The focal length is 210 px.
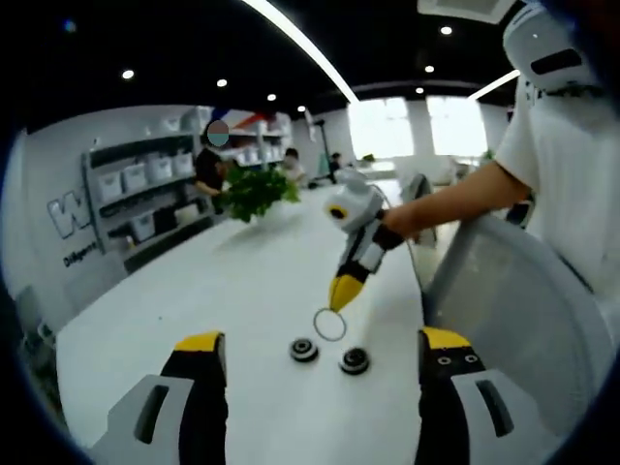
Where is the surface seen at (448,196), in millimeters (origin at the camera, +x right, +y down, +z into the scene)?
(207, -67, 274)

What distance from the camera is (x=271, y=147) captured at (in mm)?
3913

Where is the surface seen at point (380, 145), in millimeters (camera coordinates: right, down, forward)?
(1591, -2325, 4653)

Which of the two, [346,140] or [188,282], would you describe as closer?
[188,282]

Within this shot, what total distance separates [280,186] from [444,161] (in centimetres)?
498.8

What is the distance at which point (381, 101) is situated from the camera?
421.2 centimetres

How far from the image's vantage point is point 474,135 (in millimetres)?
3555

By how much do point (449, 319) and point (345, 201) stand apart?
0.245 metres

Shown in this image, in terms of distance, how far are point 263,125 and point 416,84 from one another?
3534mm

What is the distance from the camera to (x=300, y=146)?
508.3 cm

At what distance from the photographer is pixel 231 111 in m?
3.148

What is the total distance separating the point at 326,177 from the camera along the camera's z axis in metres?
2.154

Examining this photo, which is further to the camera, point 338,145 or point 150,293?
point 338,145

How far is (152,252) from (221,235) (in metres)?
1.843

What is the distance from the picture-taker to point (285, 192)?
0.864m

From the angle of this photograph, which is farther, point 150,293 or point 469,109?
point 469,109

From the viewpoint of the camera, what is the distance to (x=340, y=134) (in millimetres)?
4919

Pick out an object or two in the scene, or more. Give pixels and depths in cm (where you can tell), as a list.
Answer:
- ring (315, 323)
- green plant (254, 190): 81.5 cm
